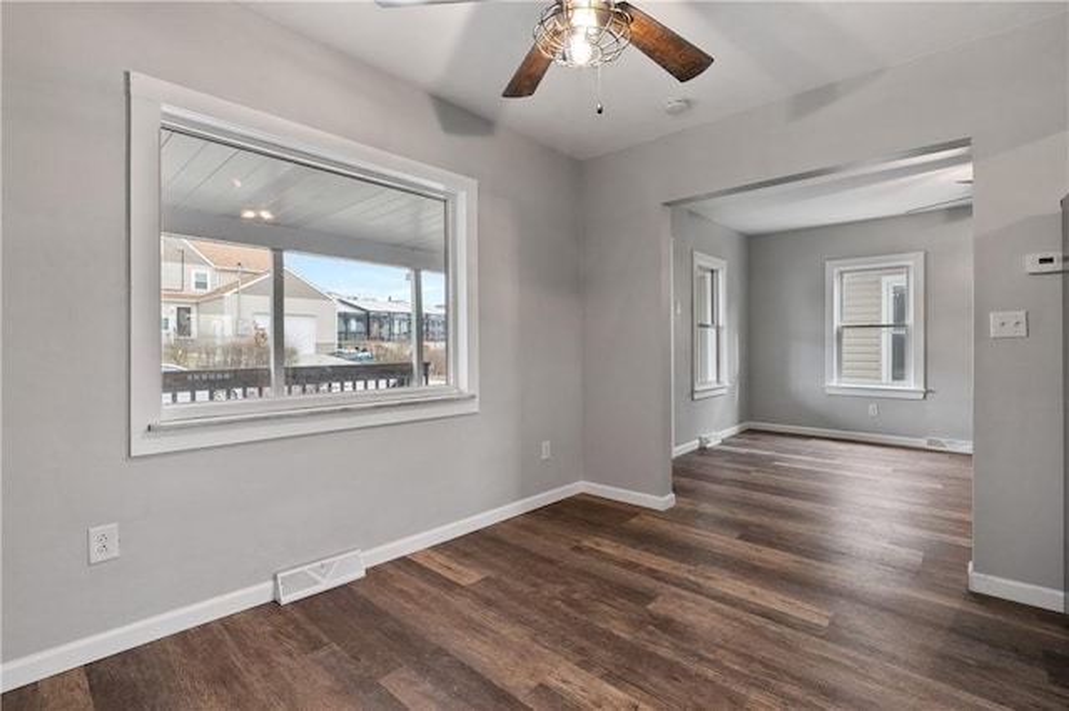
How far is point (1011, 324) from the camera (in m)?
2.29
